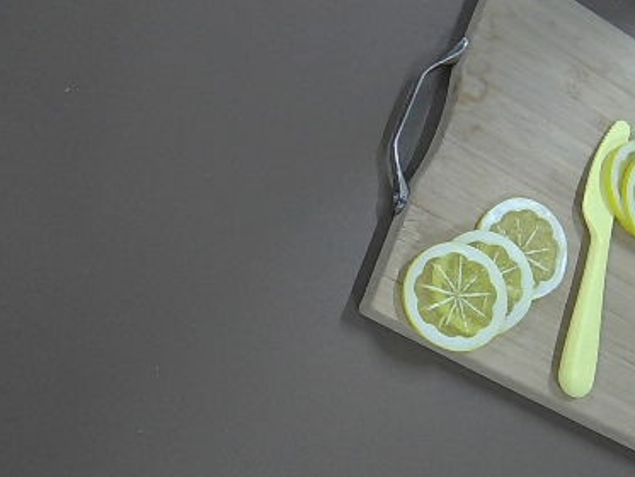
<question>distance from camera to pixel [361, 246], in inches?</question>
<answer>17.1 in.</answer>
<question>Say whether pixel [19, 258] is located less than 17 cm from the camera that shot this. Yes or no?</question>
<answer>No.</answer>
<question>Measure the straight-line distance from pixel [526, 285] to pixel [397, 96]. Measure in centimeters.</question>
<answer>13.0 cm.</answer>
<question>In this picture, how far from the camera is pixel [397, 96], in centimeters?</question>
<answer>46.4 cm.</answer>
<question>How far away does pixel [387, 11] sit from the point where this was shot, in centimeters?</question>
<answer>47.5 cm.</answer>
